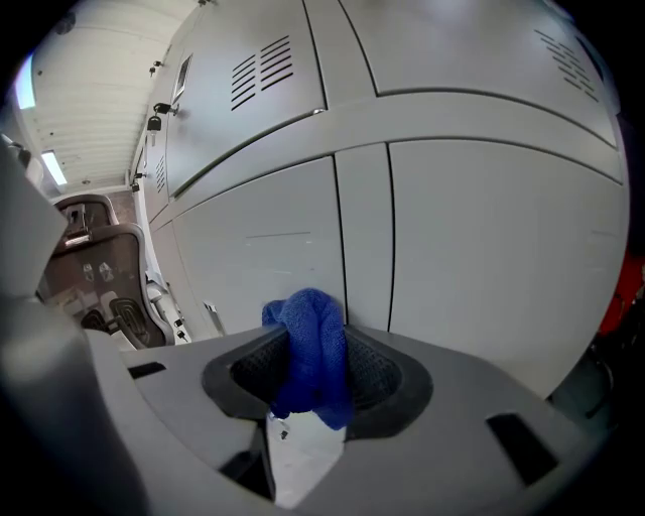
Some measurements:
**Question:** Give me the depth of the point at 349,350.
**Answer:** Looks like 8.4 centimetres.

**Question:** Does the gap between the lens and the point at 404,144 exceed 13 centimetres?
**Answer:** No

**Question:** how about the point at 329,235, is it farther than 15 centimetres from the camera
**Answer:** No

